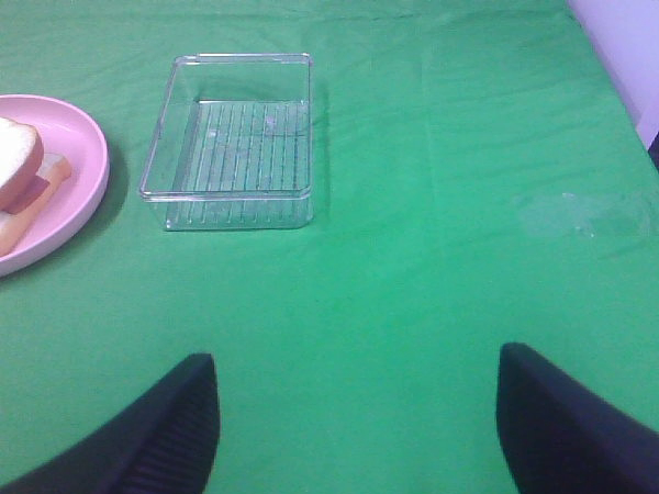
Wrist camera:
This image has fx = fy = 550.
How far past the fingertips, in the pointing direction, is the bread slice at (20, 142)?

around 34.1cm

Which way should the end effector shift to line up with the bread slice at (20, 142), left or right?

left

